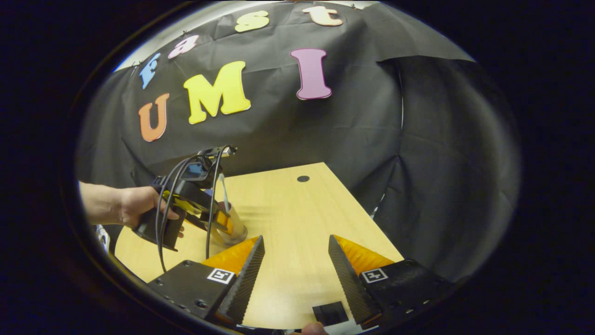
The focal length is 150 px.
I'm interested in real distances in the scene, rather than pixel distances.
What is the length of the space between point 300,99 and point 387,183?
70.1 centimetres

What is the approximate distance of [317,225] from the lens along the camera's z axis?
376 millimetres

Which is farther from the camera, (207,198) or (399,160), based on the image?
(399,160)

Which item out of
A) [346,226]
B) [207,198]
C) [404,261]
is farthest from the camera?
[346,226]

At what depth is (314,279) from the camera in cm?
22.4

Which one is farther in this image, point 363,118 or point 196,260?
point 363,118

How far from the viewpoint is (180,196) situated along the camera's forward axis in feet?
0.57

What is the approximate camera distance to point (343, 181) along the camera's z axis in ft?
2.54

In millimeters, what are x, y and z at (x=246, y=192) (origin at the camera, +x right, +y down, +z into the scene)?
(-211, 97, 575)

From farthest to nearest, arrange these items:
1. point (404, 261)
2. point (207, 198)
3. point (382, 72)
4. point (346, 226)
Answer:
1. point (382, 72)
2. point (346, 226)
3. point (207, 198)
4. point (404, 261)

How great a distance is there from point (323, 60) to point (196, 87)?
0.62 meters

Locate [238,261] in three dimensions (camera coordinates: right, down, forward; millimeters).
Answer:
(-47, 79, 89)

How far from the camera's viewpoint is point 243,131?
0.62 m

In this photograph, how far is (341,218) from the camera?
389 mm

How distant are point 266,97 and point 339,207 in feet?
1.87

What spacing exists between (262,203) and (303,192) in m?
0.15

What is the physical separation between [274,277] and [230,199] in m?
0.39

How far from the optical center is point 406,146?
1.962 ft

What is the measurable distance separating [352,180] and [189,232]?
2.592ft

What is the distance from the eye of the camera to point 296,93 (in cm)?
56.1

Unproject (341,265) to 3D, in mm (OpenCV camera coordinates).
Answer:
(35, 86, 94)

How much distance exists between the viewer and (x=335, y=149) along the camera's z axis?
71.8 centimetres

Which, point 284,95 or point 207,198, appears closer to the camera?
point 207,198
